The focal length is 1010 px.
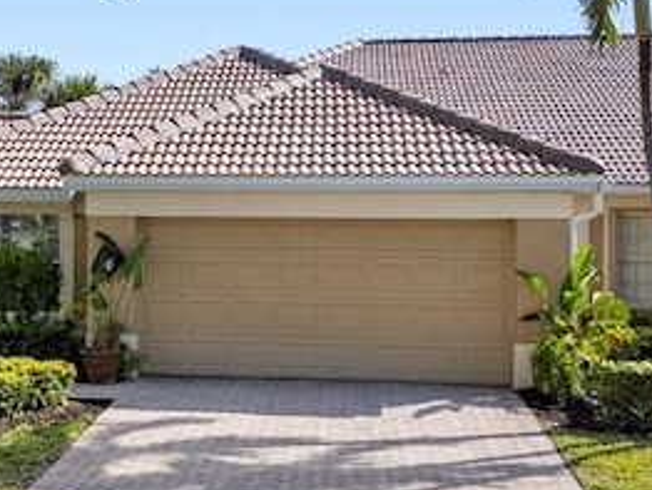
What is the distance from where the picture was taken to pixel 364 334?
16124 millimetres

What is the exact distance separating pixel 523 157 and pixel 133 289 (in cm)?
640

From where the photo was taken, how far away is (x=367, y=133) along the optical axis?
55.7 ft

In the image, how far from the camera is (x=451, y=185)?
15406 millimetres

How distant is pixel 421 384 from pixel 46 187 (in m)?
7.19

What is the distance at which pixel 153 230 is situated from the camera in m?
16.1

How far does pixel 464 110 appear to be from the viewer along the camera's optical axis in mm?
22705

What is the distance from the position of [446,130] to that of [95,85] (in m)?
24.4

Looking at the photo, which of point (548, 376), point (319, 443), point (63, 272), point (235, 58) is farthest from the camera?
point (235, 58)

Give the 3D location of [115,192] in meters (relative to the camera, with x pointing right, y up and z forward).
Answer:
(-3.32, 0.83, 15.70)

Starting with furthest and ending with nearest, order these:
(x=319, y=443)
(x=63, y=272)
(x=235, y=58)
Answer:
(x=235, y=58) > (x=63, y=272) > (x=319, y=443)

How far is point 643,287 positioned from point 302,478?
1207cm

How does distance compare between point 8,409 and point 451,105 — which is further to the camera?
point 451,105

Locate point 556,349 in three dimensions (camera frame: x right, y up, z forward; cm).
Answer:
(311, -143, 1444)

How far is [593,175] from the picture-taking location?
15.5 metres

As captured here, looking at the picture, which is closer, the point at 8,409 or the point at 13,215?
the point at 8,409

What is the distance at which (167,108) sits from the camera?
759 inches

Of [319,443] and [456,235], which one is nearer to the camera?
[319,443]

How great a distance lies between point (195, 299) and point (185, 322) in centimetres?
40

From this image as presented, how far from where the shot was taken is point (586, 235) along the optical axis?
19.6 m

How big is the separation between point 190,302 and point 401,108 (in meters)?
5.12

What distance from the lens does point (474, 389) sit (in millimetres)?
15756

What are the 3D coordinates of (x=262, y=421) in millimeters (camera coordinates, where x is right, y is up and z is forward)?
(-832, -2268, 13025)
